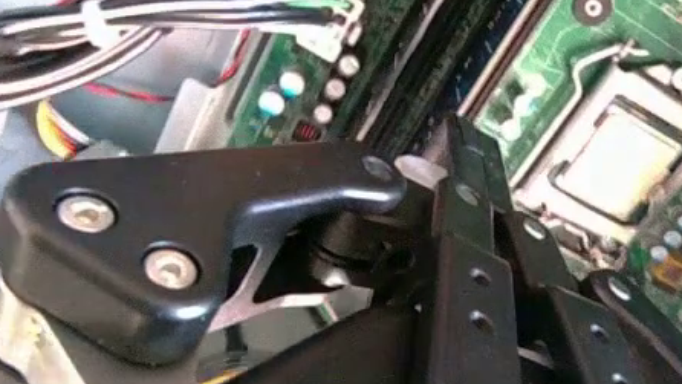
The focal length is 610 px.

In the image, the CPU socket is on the right.
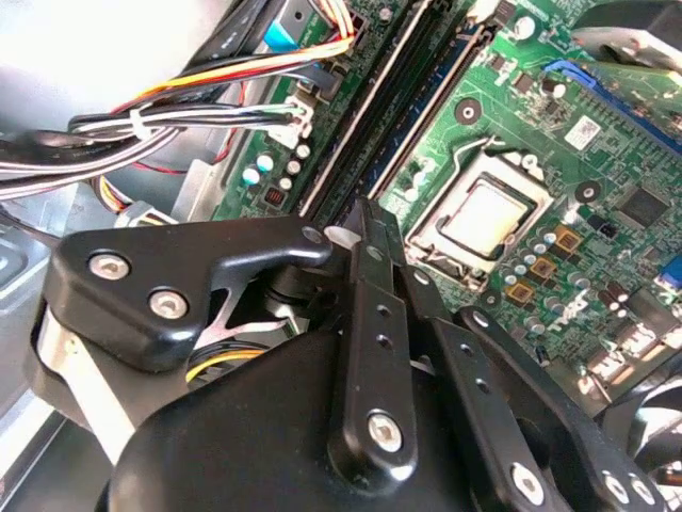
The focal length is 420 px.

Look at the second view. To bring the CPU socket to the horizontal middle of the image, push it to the left.
